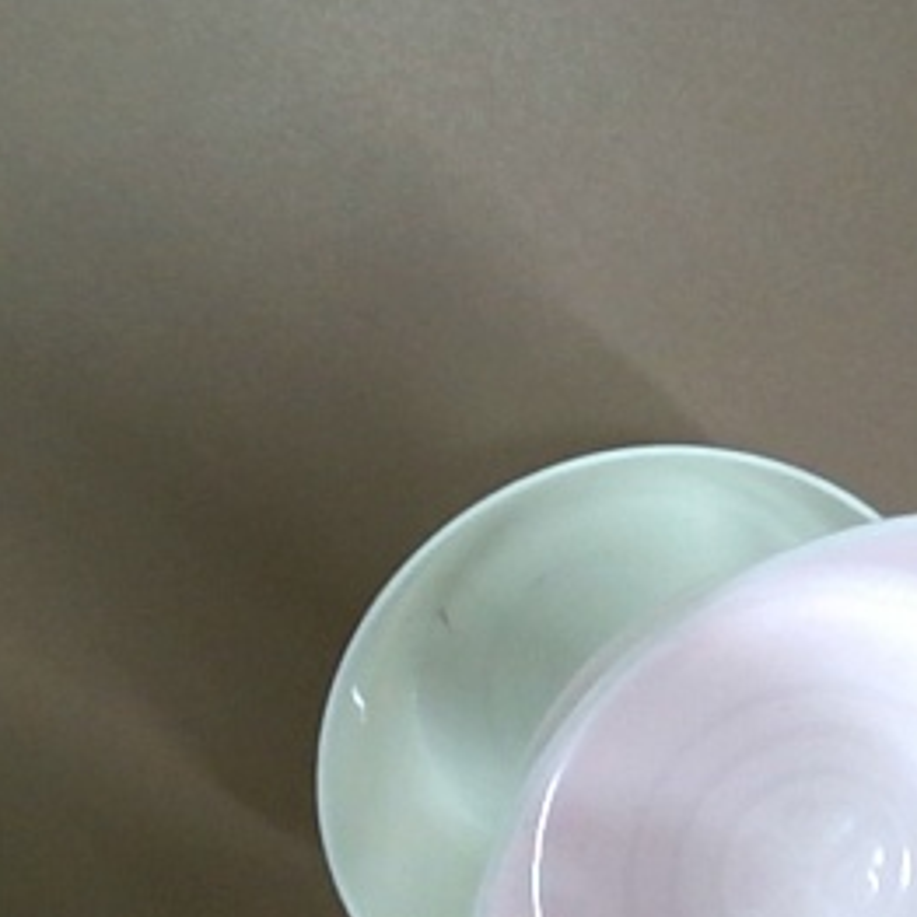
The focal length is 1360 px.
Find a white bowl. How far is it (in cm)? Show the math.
Position in the image: (579, 554)
Endpoints: (327, 856), (726, 453)
Size in the image = √((726 − 327)² + (856 − 453)²) = 567 px
Real size ≈ 11.4 cm
Distance from the camera = focal length × real size ÷ size in the image = 1360 × 11.4 ÷ 567 = 27.3 cm
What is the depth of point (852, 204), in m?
0.265
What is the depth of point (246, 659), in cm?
27.6
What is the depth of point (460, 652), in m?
0.271
